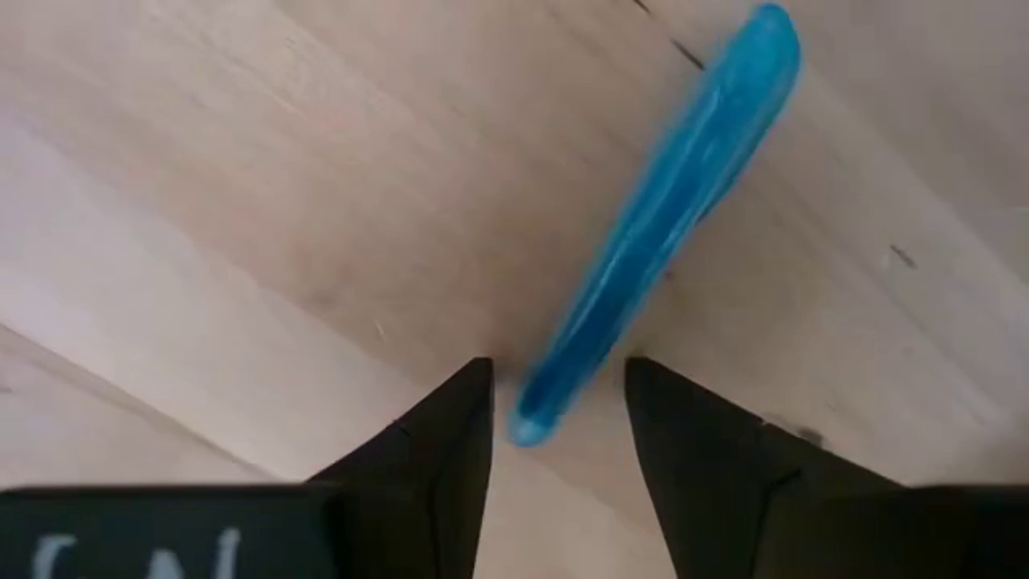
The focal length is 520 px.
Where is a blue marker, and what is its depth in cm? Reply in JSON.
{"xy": [713, 142], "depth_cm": 9.0}
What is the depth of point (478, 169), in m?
0.10
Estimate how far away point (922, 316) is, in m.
0.10
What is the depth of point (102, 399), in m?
0.12
